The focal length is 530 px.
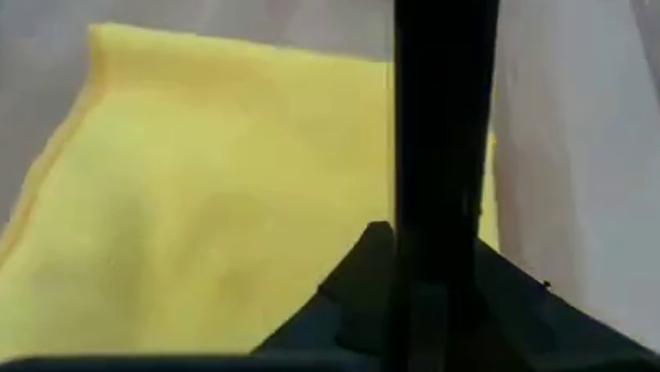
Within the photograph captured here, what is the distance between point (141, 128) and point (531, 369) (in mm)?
166

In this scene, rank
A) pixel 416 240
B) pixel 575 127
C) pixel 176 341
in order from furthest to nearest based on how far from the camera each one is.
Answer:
pixel 575 127 > pixel 176 341 > pixel 416 240

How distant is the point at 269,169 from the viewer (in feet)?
0.619

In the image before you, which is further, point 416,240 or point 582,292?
point 582,292

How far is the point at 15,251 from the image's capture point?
6.21 inches

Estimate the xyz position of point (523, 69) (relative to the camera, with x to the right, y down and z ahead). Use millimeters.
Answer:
(92, -56, 244)

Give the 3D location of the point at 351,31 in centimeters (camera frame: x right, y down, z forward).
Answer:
(1.1, -7.5, 25.3)

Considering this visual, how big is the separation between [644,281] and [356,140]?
0.113 m

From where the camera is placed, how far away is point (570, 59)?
0.252 metres

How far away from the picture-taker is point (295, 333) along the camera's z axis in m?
0.065

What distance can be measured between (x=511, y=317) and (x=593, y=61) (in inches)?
8.98

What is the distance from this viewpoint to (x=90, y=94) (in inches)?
7.74

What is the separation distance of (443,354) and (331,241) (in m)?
0.095

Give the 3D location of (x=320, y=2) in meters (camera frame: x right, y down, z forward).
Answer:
(-0.005, -0.094, 0.269)

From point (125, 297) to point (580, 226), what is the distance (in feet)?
0.507

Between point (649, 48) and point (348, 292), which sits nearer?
point (348, 292)

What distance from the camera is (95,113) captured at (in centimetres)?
19.3

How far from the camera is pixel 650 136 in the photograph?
222 millimetres

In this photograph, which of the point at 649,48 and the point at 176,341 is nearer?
the point at 176,341

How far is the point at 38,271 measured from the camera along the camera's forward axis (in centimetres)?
15.3

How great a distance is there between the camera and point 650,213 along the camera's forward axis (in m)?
0.195

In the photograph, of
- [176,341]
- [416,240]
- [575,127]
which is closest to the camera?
[416,240]

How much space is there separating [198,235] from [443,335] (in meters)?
0.109
